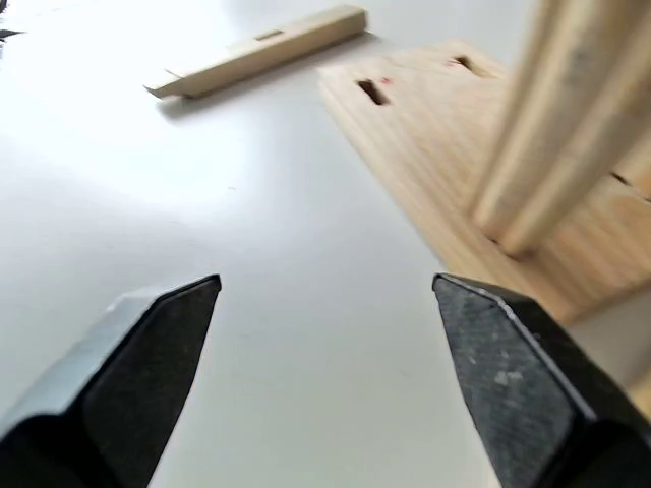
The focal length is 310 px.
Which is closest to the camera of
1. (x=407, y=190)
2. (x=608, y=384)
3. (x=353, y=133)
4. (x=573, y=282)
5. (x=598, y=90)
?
(x=608, y=384)

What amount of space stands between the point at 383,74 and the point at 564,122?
0.19m

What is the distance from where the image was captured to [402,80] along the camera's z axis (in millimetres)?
254

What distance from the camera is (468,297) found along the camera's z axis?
0.256ft

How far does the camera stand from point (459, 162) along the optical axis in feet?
0.65

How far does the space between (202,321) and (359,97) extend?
0.23 meters

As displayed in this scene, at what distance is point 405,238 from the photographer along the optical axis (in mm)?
197

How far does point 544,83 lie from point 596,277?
9.8 cm

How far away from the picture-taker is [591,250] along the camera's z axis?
155mm

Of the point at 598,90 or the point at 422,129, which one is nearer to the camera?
the point at 598,90

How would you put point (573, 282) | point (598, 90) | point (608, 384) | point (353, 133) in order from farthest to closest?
point (353, 133) > point (573, 282) > point (598, 90) > point (608, 384)

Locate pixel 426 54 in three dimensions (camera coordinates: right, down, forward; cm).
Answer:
(9.1, -18.6, 27.7)

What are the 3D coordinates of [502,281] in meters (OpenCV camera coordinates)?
(0.086, 0.009, 0.150)

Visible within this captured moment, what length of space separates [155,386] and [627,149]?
158 millimetres

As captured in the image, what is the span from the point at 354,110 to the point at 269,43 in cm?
13.8

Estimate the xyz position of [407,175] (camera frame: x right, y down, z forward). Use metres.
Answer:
(0.052, -0.055, 0.196)

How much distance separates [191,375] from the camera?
83 mm

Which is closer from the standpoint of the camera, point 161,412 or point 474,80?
point 161,412

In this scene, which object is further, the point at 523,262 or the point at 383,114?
the point at 383,114

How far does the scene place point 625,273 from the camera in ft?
0.48

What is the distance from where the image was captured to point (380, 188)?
0.720ft

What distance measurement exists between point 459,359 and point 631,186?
0.18m

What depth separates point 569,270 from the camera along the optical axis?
15.0 cm
